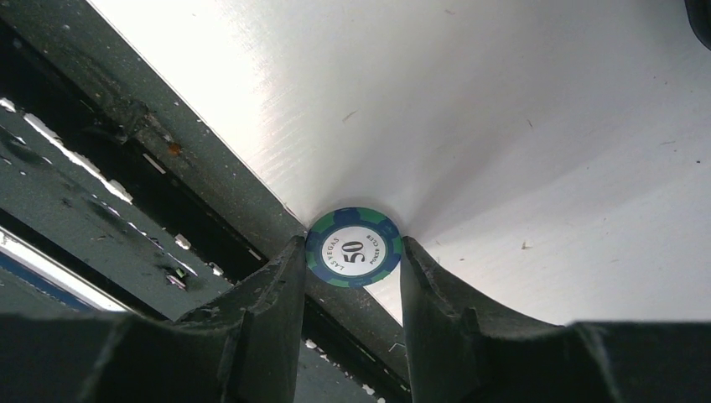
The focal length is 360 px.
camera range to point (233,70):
11cm.
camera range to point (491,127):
13cm.
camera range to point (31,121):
11cm.
